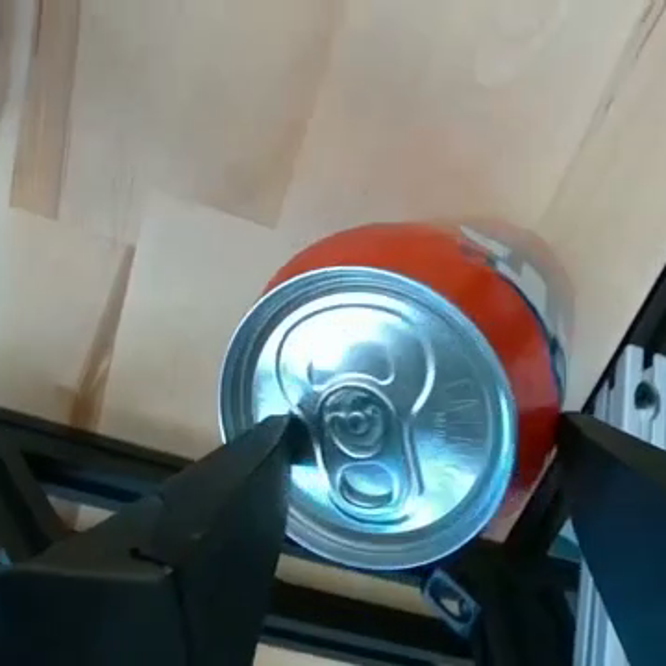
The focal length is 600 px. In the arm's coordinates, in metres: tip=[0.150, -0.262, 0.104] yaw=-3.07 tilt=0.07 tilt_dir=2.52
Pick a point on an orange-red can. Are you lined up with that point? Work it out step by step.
Orange-red can: pixel (391, 426)
Where the gripper would land: (431, 443)
Offset right in the picture ~ -0.007 m
Offset up in the picture ~ 0.008 m
Picture right, in the arm's axes = (cos(yaw), sin(yaw)) = (cos(-3.07), sin(-3.07)) = (-0.997, -0.072)
Picture up, in the arm's axes = (-sin(yaw), cos(yaw)) = (0.072, -0.997)
Move = offset right * picture right + offset up * picture up = -0.007 * (-0.997, -0.072) + 0.008 * (0.072, -0.997) = (0.008, -0.007) m
New position = tip + move = (0.150, -0.262) + (0.008, -0.007) = (0.158, -0.269) m
Length of the move = sqrt(0.008**2 + (-0.007)**2) = 0.011 m
Lined up (within 0.02 m)? 0.011 < 0.02, so yes
